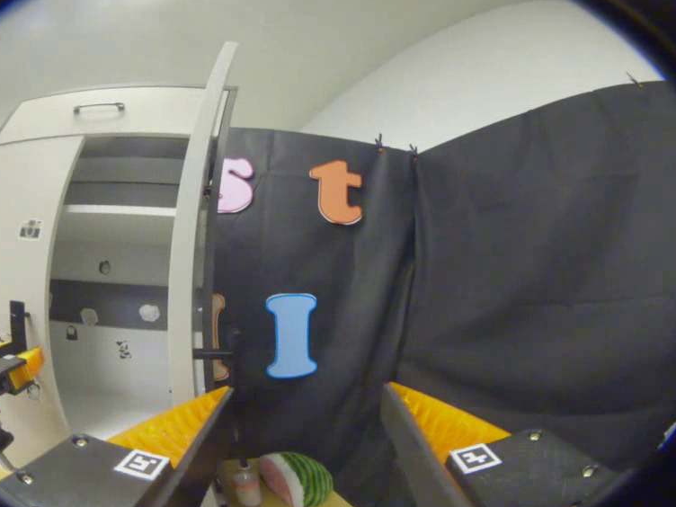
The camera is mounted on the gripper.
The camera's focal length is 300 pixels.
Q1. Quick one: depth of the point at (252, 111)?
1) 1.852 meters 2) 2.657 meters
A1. 1

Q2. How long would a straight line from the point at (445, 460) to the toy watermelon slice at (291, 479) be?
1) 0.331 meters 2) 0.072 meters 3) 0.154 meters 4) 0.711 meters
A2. 4

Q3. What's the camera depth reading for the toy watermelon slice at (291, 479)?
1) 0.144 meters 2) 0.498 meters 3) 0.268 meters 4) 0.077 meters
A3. 2

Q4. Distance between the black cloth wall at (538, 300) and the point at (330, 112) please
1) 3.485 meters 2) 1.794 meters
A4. 2

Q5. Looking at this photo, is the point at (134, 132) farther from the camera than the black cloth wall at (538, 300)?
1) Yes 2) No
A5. 2

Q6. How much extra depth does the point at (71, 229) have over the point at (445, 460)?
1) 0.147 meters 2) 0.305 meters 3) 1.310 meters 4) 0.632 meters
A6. 2

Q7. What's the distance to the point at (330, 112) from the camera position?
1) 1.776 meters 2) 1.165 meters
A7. 1

